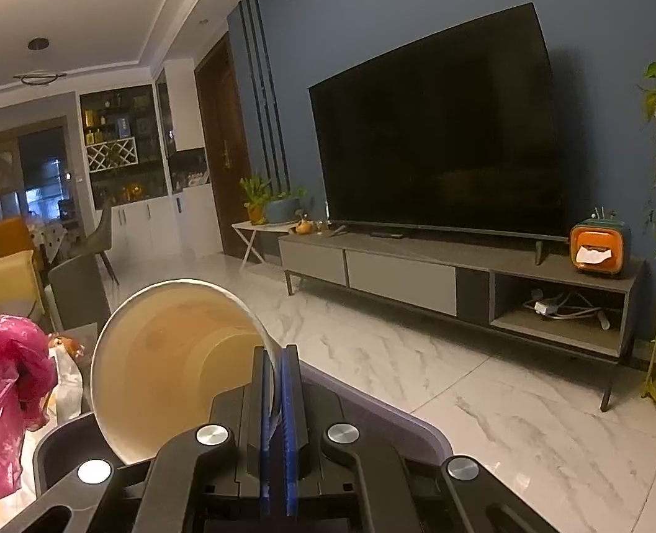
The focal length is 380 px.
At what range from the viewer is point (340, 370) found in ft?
4.689

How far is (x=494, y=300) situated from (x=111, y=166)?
14.974 ft

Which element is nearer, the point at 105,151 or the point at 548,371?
the point at 548,371

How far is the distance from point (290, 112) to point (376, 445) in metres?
2.781

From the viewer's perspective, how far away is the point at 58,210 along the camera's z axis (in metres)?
3.836

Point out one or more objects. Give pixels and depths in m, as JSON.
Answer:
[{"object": "paper cup", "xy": [177, 364], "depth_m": 0.137}]

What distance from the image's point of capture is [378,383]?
130.9 cm

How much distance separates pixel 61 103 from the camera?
362.5 cm

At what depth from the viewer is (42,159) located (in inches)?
143.36

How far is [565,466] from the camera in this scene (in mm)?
719

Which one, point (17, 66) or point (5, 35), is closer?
point (5, 35)

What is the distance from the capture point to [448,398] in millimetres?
1134

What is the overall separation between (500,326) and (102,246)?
336.3cm

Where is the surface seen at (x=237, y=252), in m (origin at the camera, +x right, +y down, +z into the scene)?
(-0.941, -0.150, 3.931)

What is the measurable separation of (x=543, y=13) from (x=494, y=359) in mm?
1297

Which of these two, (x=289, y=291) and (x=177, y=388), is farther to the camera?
(x=289, y=291)

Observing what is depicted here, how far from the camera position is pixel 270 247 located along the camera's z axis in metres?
3.200

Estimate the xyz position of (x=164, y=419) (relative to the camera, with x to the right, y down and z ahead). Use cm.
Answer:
(-6.0, 5.8, 12.8)
